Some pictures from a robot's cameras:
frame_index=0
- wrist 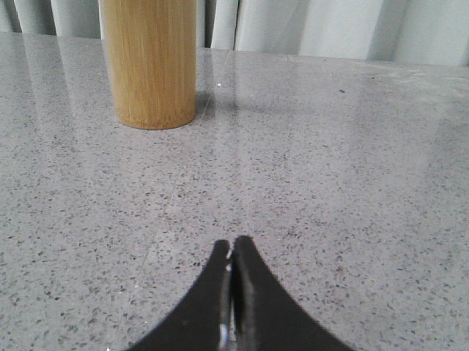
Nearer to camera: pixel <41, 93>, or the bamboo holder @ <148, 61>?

bamboo holder @ <148, 61>

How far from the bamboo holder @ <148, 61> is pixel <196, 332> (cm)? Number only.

27.7

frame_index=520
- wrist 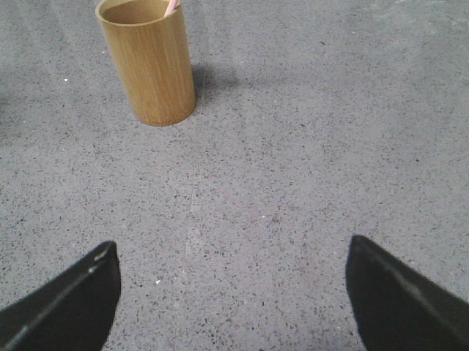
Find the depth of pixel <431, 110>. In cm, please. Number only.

43.1

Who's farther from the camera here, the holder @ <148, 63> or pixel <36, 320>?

holder @ <148, 63>

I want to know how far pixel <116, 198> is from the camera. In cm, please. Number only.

36.9

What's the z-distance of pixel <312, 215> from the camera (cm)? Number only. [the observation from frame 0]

24.0

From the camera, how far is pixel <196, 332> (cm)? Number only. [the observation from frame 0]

6.6

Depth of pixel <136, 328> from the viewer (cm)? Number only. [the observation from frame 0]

16.2

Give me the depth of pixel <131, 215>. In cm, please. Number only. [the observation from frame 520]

35.5

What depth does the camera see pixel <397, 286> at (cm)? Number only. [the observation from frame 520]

8.5

